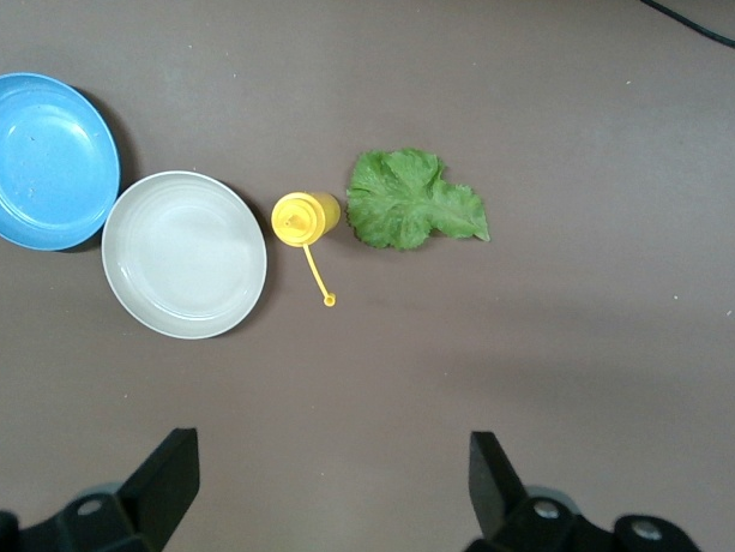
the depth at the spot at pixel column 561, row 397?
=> 56.3 cm.
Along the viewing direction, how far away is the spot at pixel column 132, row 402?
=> 61.0 cm.
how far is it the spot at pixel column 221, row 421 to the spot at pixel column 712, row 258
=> 62.4 cm.
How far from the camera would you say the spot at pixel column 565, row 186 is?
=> 51.3 cm.
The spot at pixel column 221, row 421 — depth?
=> 60.6 cm.
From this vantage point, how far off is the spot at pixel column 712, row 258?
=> 51.6 cm.
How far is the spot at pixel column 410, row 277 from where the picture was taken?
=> 54.8 cm.
